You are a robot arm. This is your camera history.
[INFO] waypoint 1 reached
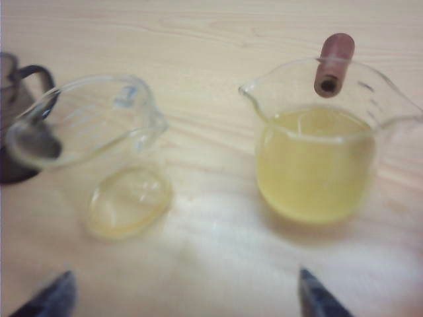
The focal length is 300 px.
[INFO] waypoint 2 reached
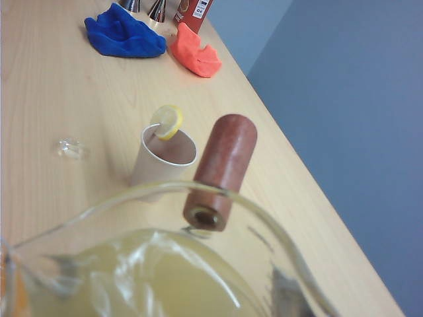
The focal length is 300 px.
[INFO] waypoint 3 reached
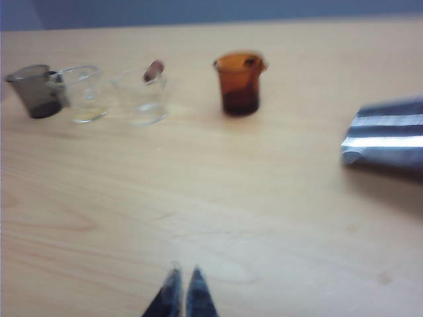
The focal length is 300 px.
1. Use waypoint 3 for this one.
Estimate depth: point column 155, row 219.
264 mm.
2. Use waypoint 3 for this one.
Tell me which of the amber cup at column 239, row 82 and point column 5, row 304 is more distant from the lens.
The amber cup at column 239, row 82.
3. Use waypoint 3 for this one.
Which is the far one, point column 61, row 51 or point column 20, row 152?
Point column 61, row 51.
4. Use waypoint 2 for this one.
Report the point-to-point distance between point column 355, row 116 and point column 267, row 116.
1167 mm.
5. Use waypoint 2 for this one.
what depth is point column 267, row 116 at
785 mm.
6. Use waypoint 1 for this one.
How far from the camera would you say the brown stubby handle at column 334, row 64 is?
162 mm.
